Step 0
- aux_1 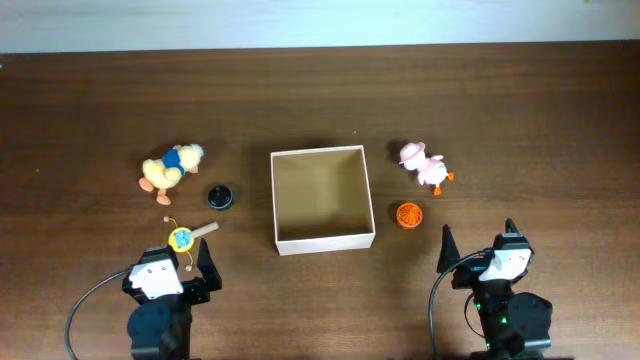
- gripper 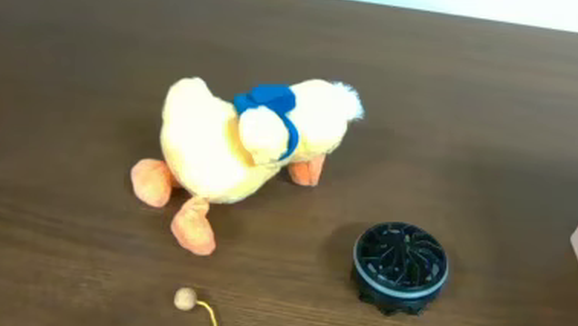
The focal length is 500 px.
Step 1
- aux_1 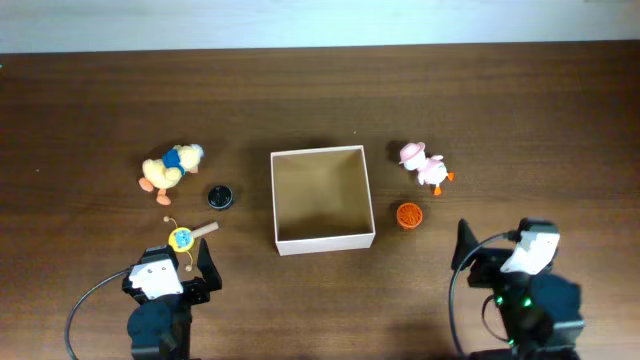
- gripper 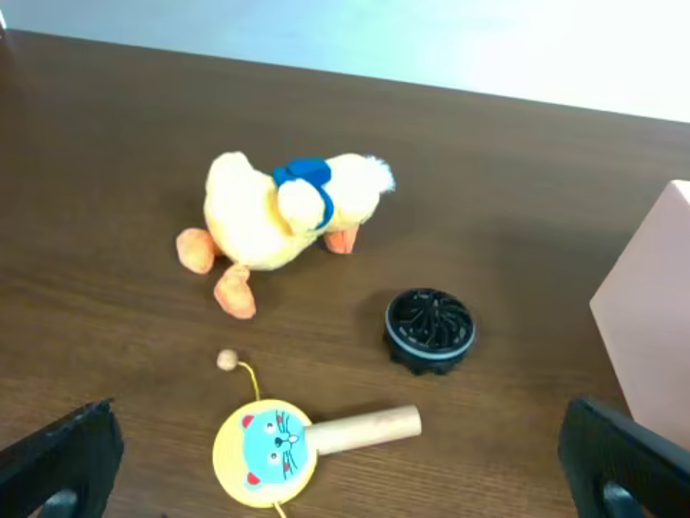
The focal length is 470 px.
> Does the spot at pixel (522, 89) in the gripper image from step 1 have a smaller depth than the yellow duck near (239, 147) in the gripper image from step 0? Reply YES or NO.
NO.
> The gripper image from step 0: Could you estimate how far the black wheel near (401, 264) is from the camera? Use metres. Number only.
0.264
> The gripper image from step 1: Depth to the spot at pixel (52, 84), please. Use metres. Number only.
0.508
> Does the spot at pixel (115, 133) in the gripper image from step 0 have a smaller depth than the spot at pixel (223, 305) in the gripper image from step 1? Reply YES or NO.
NO.
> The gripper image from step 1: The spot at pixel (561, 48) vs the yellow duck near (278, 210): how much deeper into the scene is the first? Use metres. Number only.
0.249
